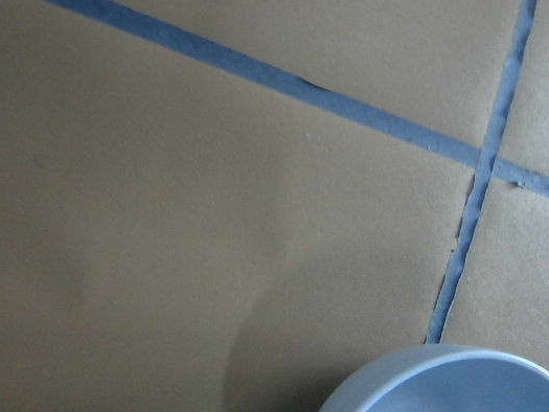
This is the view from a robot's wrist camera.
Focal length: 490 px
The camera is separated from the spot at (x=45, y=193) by 20 cm.
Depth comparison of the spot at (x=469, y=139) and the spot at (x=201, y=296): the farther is the spot at (x=469, y=139).
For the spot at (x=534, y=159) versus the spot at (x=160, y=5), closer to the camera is the spot at (x=160, y=5).
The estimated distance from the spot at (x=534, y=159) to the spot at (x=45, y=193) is 24 cm.
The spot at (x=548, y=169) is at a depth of 26 cm.
